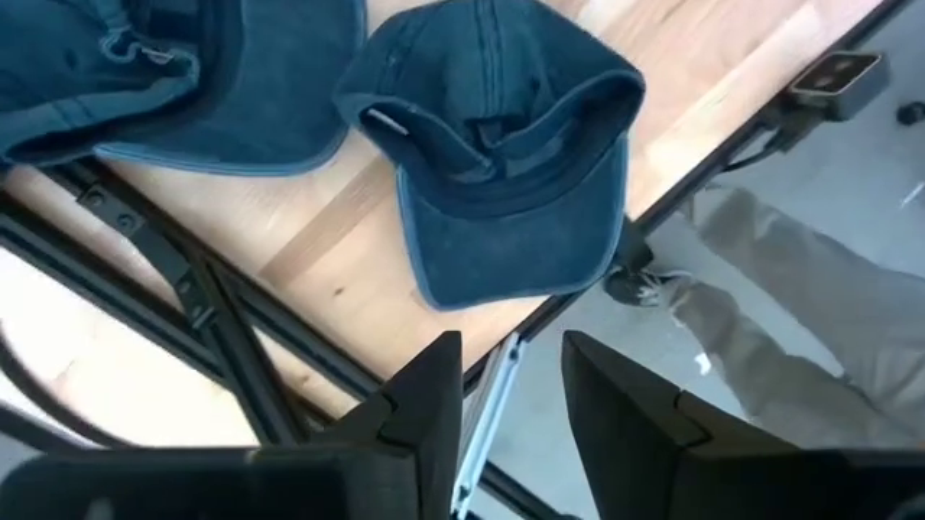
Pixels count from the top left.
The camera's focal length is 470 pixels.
required lateral move for the carried cap located at (262, 127)	Left.
the carried cap located at (262, 127) depth along approach from fingertips	20 centimeters.
Camera frame vertical offset sign from the tool axis for the carried cap located at (262, 127)	Up.
gripper-frame vertical shift to the blue hat located at (493, 98)	Up: 5 centimeters.
